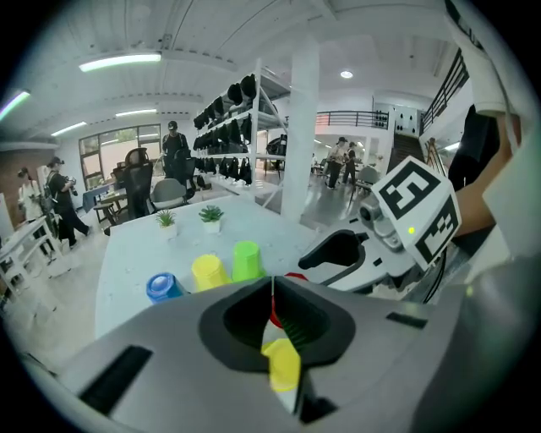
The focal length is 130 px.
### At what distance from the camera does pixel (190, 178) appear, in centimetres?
193.4 centimetres

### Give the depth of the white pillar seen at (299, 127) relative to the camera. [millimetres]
1172 millimetres

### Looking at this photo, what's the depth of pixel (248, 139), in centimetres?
107.9 centimetres

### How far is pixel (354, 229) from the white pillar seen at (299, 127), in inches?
55.4 inches

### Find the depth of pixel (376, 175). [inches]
74.5 inches

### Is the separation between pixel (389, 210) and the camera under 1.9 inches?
no

